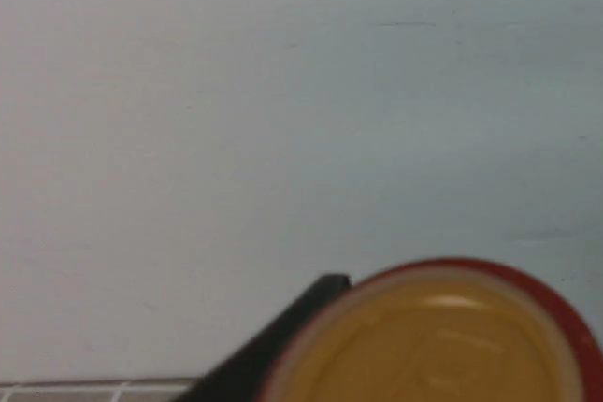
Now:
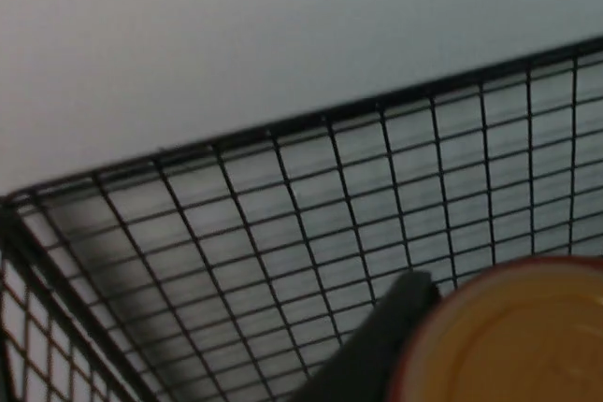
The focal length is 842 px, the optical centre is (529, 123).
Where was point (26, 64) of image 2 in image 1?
out of view
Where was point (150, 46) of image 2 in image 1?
out of view
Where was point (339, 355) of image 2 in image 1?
on the gripper
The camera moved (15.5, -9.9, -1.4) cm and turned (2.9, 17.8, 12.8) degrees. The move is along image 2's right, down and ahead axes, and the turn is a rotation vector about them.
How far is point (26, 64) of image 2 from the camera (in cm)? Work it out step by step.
Match in image 1: out of view, so can't triangulate
Estimated depth ~ 17.6 cm
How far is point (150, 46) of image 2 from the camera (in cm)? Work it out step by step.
Match in image 1: out of view, so can't triangulate
Estimated depth ~ 18.3 cm
